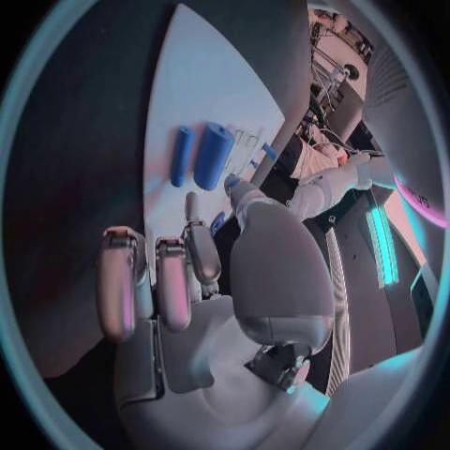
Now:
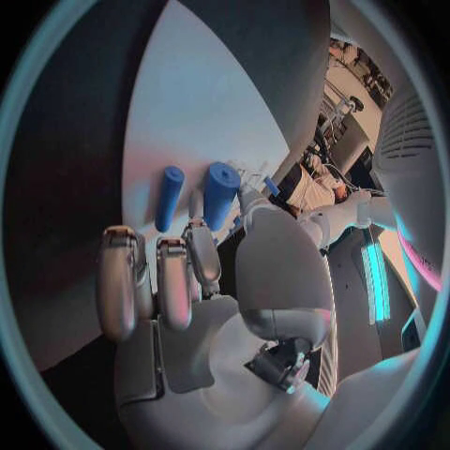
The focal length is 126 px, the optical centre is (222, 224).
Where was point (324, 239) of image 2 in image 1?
[327, 201]
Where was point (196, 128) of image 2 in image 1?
[201, 96]
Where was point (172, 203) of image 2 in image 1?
[186, 155]
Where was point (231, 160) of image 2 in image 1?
[230, 125]
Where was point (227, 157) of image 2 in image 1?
[226, 122]
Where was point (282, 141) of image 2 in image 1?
[277, 109]
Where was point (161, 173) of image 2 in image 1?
[177, 130]
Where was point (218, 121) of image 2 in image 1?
[217, 90]
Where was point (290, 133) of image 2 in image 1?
[282, 101]
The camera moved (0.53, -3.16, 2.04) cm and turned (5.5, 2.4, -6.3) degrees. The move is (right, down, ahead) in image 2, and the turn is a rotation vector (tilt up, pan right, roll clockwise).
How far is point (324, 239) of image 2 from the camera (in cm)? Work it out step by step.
Same point in image 1: (327, 201)
Lens distortion: too large to triangulate
Estimated depth ≈ 34.7 cm
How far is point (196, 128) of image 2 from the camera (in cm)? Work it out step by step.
Same point in image 1: (201, 96)
Lens distortion: too large to triangulate
Estimated depth ≈ 8.0 cm
